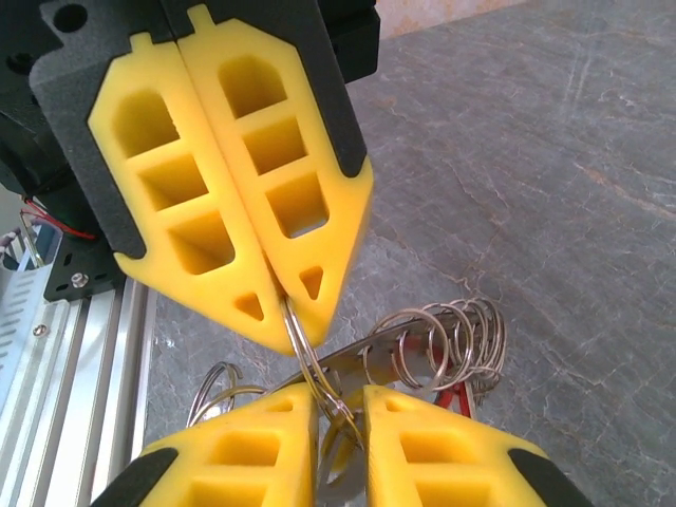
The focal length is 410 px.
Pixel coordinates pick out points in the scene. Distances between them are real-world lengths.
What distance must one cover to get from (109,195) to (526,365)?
0.839 feet

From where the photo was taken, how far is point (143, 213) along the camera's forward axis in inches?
3.03

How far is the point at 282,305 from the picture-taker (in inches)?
3.24

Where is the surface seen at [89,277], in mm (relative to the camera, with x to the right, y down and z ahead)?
(-226, 24, 366)

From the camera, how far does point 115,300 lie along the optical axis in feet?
1.164

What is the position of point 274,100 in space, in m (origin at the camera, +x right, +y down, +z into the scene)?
(-0.014, -0.030, 0.084)

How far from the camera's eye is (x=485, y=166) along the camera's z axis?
1.271ft

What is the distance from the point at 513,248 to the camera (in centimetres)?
32.0

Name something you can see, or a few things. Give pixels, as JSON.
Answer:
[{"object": "keys", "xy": [462, 343]}]

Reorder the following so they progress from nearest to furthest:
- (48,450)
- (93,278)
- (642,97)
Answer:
(48,450) < (93,278) < (642,97)

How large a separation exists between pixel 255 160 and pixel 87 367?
312 millimetres

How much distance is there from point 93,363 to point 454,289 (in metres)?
0.281

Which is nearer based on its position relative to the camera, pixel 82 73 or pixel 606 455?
pixel 82 73

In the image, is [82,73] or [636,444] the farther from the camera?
[636,444]

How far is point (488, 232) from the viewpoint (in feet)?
1.094

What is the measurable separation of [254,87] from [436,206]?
0.299 m

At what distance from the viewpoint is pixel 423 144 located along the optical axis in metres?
0.424

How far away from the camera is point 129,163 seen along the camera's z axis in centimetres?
7.6
